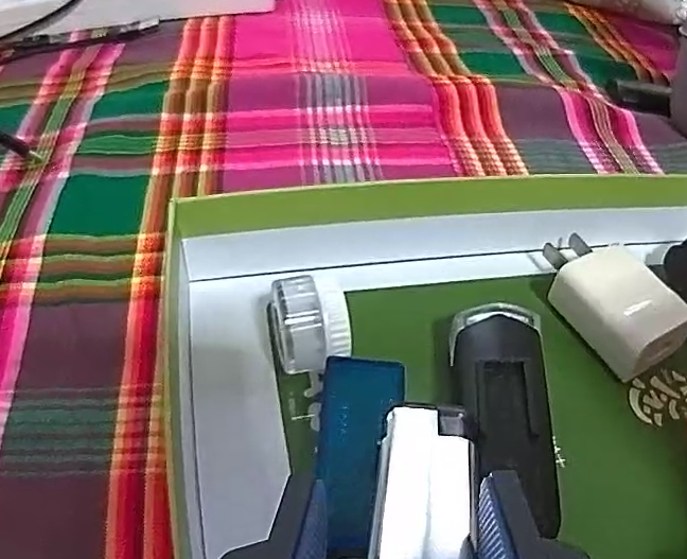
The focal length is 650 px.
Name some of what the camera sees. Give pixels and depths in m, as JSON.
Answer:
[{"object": "silver lighter", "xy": [421, 557], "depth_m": 0.115}, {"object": "shallow box", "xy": [486, 196], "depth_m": 0.211}]

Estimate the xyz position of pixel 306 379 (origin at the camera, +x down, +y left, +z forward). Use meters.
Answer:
(0.029, 0.011, 0.188)

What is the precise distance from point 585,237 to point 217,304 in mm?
133

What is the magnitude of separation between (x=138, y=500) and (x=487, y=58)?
0.302 metres

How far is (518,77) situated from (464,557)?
0.272m

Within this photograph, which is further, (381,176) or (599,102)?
(599,102)

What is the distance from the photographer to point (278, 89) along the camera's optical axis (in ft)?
0.983

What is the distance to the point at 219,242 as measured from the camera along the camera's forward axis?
204mm

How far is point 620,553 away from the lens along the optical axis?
0.497 ft

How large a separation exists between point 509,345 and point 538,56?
254 millimetres

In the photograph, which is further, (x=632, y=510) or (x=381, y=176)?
(x=381, y=176)

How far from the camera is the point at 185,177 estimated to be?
255mm

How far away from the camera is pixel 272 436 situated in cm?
17.4

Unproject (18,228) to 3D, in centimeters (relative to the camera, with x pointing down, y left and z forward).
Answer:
(-2.1, 12.6, 23.0)

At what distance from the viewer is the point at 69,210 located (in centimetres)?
23.8

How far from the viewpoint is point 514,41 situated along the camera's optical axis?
1.231 feet

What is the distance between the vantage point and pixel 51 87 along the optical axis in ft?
1.025
